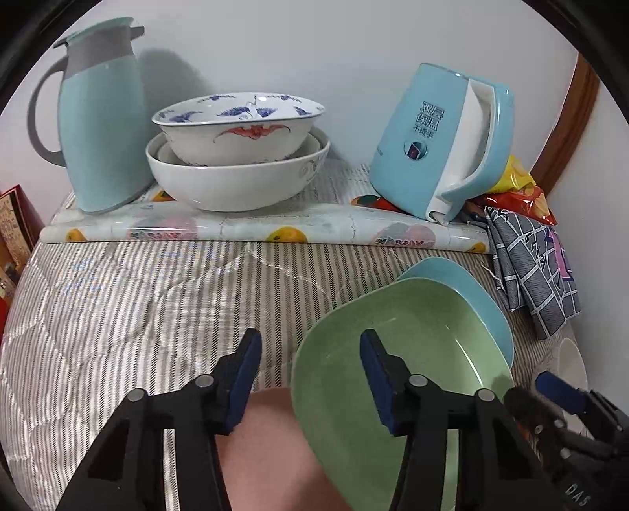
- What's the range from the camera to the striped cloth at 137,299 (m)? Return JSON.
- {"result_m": 0.168}
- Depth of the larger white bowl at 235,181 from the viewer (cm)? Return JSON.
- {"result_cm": 16.8}
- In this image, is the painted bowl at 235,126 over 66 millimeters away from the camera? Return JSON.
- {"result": true}
